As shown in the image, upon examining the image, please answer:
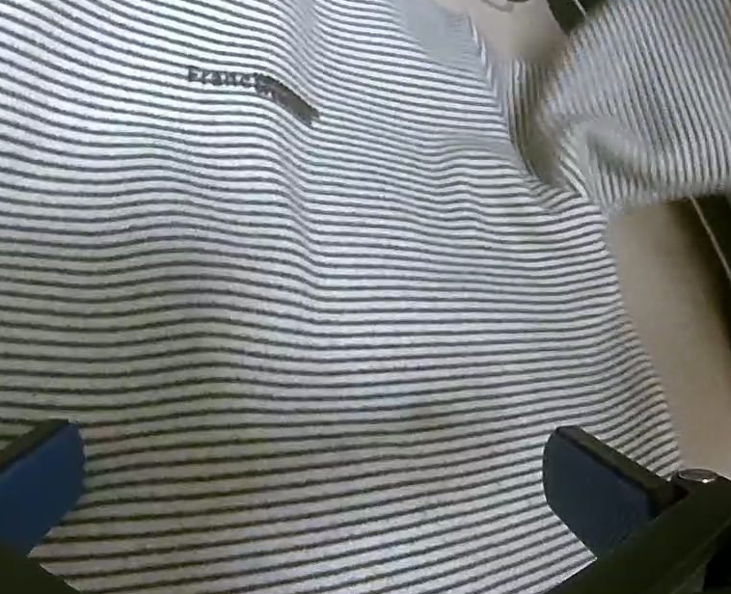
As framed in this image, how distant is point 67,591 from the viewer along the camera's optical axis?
0.222 ft

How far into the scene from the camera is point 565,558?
6.98 inches

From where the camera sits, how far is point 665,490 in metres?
0.10

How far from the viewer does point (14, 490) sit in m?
0.10

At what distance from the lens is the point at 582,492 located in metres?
0.12

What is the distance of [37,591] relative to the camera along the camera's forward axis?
66 millimetres

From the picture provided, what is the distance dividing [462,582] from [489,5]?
0.33 meters

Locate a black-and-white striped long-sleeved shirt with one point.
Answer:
(153, 237)

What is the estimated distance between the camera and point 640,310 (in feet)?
1.02

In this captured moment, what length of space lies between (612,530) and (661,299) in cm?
24.5

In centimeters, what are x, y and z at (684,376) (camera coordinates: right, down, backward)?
(14.9, 3.8, -30.9)

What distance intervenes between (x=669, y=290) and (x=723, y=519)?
281 mm

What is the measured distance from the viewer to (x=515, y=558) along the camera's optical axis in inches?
6.68

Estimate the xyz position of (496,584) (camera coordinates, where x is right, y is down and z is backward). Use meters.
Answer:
(0.033, 0.070, -0.163)
